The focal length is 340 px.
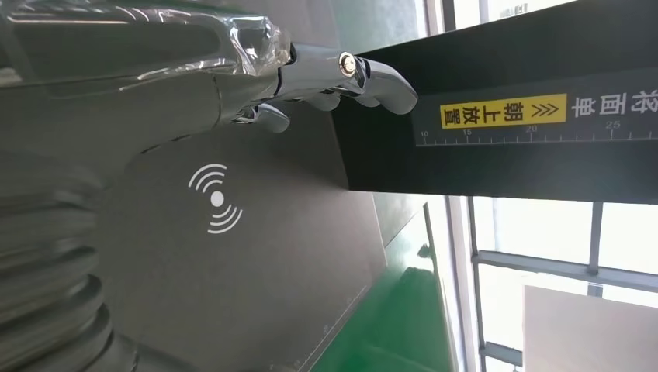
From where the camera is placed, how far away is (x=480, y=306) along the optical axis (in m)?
3.285

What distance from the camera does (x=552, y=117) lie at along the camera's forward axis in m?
0.248

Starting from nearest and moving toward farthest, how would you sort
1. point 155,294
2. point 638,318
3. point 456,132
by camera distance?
point 155,294
point 456,132
point 638,318

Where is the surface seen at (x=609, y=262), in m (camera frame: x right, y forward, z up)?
(2.200, 2.603, -0.577)

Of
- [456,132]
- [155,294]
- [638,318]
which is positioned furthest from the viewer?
[638,318]

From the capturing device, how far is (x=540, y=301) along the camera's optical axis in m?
2.794

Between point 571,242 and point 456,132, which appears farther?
point 571,242

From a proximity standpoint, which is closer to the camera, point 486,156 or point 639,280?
point 486,156

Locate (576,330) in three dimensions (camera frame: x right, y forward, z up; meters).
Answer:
(1.993, 2.676, -1.144)

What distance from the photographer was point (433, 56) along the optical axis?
28.2 cm

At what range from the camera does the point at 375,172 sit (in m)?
0.367

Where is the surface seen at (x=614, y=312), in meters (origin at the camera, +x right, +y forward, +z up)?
(2.166, 2.516, -0.939)

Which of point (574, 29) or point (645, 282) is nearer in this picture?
point (574, 29)

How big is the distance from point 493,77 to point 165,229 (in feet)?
0.866

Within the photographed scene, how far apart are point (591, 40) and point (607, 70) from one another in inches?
0.87

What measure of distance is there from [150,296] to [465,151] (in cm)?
26.9

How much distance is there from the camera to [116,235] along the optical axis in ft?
0.626

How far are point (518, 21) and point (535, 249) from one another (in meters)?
3.214

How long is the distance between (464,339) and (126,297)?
3.728 metres

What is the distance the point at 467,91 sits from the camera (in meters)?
0.276

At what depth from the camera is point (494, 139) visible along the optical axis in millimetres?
279

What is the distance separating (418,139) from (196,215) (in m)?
0.208

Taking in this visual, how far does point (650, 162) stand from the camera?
0.227 meters
